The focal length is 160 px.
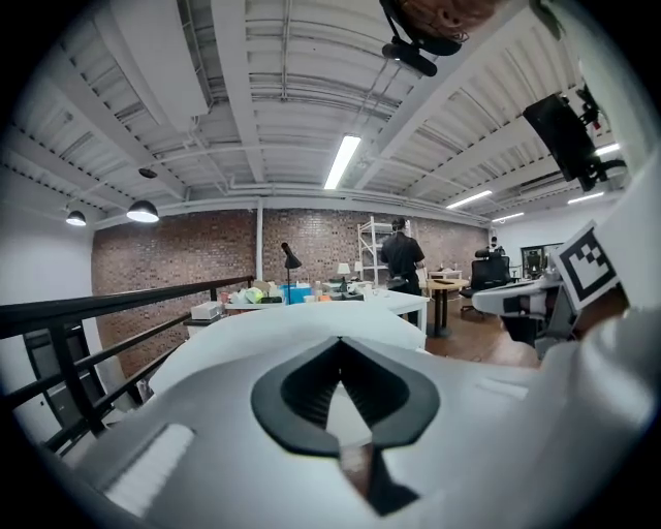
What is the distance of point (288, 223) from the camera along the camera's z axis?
3.152 meters

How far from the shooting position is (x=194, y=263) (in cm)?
258.6

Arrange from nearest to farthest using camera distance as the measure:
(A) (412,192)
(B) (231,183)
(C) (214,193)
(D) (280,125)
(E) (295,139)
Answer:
(D) (280,125) → (E) (295,139) → (B) (231,183) → (C) (214,193) → (A) (412,192)

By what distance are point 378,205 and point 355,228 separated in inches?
34.95

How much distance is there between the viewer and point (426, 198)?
4.155 metres

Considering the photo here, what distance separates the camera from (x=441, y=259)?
4.139m

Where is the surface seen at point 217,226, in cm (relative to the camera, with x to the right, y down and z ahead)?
(-243.9, -71.4, 277.1)

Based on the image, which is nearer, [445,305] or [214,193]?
[445,305]

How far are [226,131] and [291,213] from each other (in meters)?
1.916

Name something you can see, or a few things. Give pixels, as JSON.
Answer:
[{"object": "brick wall", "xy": [177, 259]}]

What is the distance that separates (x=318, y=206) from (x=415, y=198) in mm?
2568

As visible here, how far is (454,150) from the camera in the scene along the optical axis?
206.5cm

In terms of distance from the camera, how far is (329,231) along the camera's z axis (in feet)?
11.045

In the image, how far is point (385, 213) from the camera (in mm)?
3757

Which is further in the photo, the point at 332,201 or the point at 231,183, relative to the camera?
the point at 332,201

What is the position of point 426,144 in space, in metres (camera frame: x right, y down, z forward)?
(1.536, -1.977, 2.054)

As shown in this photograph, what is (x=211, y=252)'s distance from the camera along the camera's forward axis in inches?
106.45

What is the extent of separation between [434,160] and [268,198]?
3.474 m
